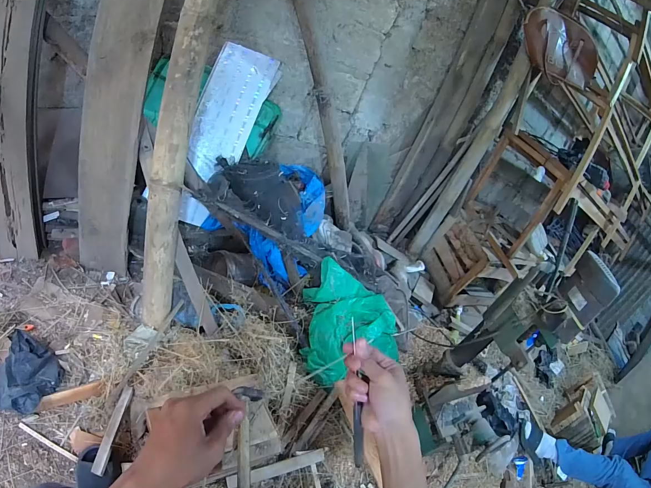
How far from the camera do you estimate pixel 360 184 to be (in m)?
1.55

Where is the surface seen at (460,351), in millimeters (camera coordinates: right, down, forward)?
(431, 317, 975)

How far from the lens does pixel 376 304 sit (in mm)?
1045

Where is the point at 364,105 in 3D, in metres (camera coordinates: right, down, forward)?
(0.188, -0.607, 1.418)

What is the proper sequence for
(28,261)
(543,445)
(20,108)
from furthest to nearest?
(543,445)
(28,261)
(20,108)

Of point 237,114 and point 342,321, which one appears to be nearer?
point 342,321

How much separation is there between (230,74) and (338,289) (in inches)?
32.57

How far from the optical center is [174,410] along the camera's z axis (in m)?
0.24

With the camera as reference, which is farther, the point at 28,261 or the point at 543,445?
the point at 543,445

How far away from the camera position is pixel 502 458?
0.98m

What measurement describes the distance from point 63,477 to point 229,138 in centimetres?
114.6

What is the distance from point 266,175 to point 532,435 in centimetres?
155.2

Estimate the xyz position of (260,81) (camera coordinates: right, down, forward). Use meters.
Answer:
(-0.209, -0.595, 1.131)

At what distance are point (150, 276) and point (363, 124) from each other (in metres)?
1.10

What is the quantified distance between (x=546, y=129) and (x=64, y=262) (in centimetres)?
260.8

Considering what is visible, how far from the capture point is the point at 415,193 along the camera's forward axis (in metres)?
1.68

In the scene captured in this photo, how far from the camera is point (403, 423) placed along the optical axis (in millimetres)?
340

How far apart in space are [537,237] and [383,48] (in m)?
1.09

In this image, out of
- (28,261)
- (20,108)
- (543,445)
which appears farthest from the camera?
(543,445)

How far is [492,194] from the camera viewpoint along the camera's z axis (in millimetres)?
2015

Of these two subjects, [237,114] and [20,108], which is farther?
[237,114]

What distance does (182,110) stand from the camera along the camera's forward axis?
0.68 metres

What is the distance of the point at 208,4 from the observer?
611 millimetres
